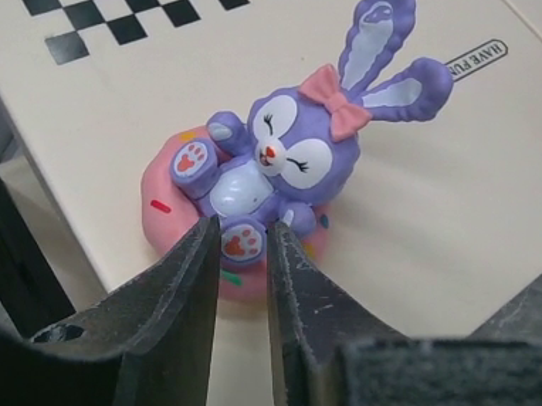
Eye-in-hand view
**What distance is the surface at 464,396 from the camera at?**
32 mm

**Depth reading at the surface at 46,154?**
185 mm

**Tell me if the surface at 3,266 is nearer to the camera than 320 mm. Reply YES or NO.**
YES

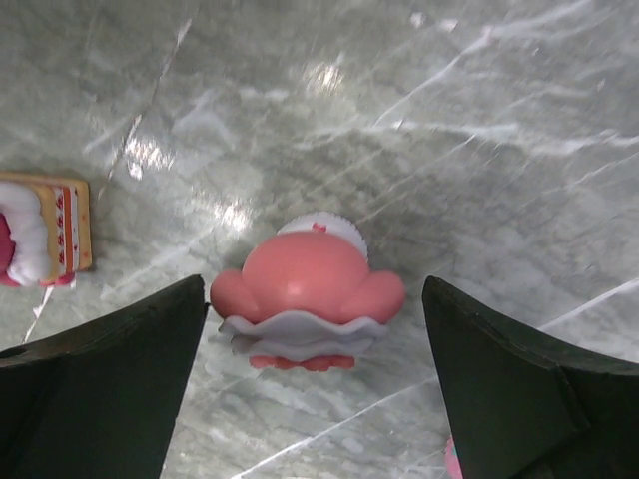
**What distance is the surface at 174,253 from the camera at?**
164 mm

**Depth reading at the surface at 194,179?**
156 mm

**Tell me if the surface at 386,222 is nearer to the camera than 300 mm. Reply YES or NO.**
YES

